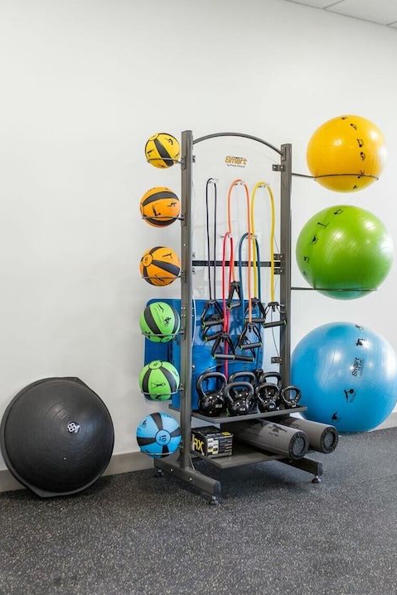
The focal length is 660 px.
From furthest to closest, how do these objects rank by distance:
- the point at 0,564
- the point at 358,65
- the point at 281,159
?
1. the point at 358,65
2. the point at 281,159
3. the point at 0,564

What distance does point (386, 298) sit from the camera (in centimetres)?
504

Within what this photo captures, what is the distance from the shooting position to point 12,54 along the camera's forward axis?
353 cm

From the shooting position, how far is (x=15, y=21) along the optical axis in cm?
353

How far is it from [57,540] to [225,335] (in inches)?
55.1

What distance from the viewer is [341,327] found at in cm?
397

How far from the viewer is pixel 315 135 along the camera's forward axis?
376 centimetres

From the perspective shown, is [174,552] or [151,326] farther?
[151,326]

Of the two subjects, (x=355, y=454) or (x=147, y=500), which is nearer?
(x=147, y=500)

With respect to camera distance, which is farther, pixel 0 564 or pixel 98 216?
pixel 98 216

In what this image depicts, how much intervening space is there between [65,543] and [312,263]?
1978 mm

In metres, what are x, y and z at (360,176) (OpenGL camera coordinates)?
(0.90, 0.67, -3.64)

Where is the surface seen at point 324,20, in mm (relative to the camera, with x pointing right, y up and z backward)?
(892, 1963, -4634)

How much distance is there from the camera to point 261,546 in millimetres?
2851

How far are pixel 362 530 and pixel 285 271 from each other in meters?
1.57

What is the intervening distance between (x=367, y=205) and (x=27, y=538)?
3298mm

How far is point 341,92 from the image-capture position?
15.5ft

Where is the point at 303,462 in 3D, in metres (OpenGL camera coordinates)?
(0.60, -0.94, -3.76)

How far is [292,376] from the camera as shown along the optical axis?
4040 millimetres

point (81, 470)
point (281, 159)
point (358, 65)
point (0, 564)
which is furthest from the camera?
point (358, 65)

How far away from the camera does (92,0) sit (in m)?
3.73

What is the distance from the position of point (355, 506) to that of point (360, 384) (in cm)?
71

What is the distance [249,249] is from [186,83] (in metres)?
1.11
